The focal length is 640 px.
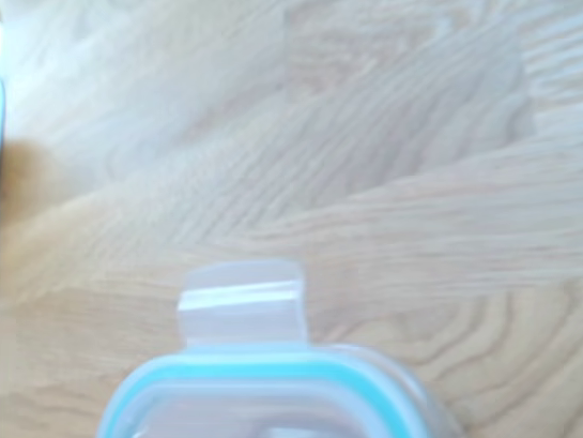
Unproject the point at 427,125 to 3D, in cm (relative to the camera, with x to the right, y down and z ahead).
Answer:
(5.2, -3.6, 24.8)

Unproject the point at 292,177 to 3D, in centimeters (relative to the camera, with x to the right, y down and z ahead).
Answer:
(0.0, -1.8, 28.1)

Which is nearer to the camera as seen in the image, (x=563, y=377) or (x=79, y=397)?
(x=563, y=377)

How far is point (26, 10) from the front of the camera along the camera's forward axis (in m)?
0.454

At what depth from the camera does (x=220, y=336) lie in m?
0.207

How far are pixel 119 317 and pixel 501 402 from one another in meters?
0.196

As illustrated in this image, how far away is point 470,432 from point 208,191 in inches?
6.42

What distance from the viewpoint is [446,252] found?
23.1cm

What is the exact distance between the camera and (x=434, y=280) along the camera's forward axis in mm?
231

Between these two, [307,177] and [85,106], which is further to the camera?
[85,106]

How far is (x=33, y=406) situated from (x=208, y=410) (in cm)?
18.8

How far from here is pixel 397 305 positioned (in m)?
0.237

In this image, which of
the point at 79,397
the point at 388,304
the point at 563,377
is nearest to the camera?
the point at 563,377

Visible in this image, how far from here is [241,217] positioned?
29.3 centimetres

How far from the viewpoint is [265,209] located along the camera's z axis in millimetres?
286

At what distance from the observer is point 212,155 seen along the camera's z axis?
31.3 cm

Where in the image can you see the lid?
(269, 419)

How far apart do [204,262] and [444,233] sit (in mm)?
119
